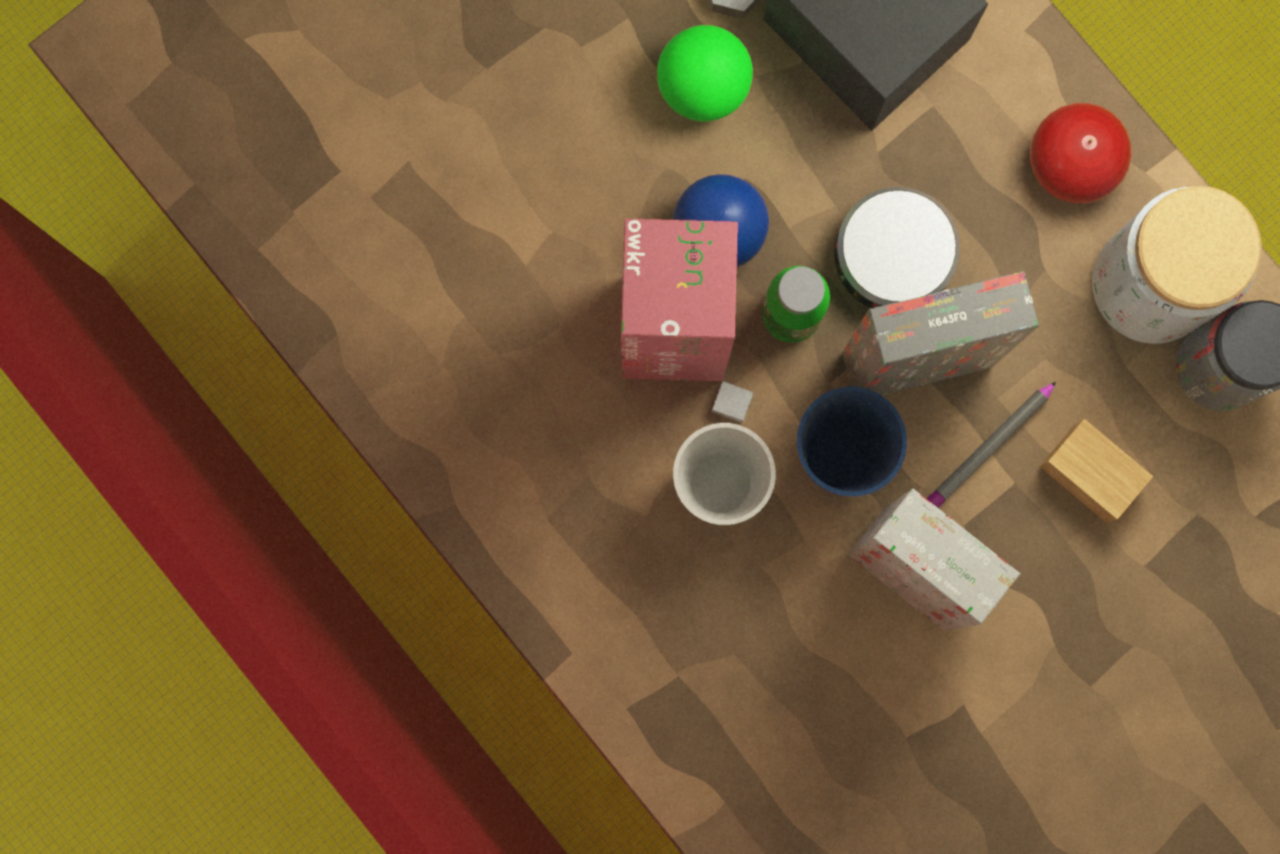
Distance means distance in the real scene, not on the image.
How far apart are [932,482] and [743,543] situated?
13.9 centimetres

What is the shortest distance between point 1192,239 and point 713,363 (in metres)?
0.321

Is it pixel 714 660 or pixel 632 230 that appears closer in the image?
pixel 632 230

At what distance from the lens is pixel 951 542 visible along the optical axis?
144.7cm

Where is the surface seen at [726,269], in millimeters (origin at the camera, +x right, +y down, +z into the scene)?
(53, -97, 1437)

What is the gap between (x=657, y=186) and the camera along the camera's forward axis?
1652 millimetres

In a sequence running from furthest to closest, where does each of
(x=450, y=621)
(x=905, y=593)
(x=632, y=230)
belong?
(x=450, y=621), (x=905, y=593), (x=632, y=230)

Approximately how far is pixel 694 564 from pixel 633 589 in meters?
0.046

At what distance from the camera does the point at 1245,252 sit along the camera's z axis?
1.501 metres

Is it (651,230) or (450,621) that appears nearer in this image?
(651,230)

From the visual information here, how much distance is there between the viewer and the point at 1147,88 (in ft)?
7.571

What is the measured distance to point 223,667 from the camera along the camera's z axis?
224.3 cm

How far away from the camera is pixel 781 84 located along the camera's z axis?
1.660 m

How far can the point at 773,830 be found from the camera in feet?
5.257

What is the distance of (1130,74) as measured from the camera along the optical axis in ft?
7.576

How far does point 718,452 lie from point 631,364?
0.104 meters

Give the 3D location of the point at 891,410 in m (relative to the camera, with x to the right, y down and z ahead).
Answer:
(0.166, -0.011, 1.533)

